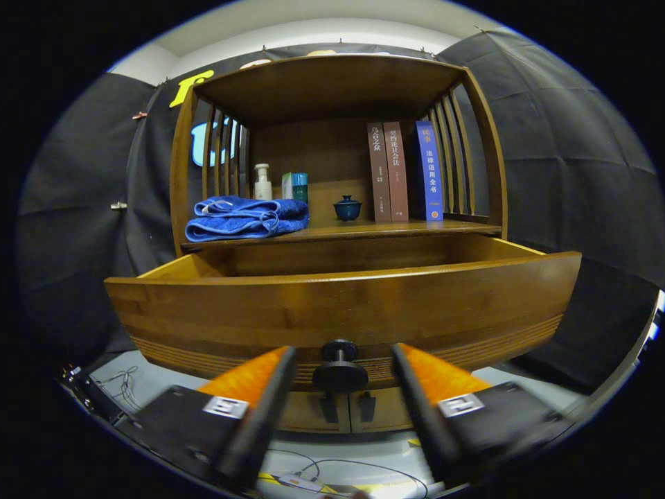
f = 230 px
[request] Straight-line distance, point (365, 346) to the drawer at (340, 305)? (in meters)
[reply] I'd say 0.047 m.
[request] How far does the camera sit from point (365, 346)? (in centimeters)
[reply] Maybe 16.0 cm.
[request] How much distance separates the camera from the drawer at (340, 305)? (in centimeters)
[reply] Close to 15.4 cm.
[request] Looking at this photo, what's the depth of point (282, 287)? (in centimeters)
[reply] 15.2 cm.
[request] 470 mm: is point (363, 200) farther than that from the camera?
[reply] yes
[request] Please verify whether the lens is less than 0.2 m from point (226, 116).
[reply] no
